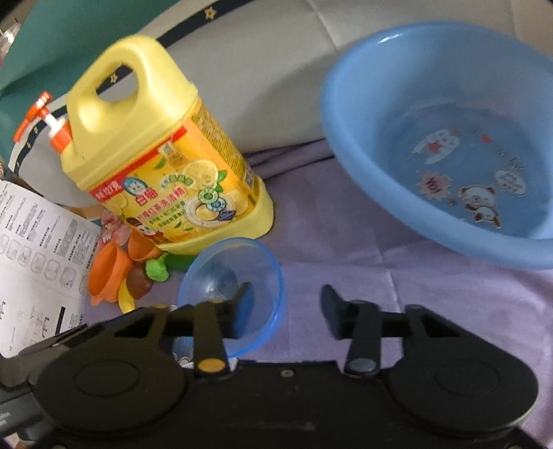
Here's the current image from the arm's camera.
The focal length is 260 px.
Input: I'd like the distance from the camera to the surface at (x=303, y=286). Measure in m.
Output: About 0.222 metres from the camera.
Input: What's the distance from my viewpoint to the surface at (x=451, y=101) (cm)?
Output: Its depth is about 23.3 centimetres.
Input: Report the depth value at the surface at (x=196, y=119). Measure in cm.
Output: Estimated at 16.7 centimetres.
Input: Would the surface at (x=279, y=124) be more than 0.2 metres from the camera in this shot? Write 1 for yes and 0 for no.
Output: 1
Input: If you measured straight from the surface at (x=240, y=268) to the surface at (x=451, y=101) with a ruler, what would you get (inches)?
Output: 11.7 inches or so.
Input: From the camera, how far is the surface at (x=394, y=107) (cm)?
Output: Close to 23.9 centimetres.
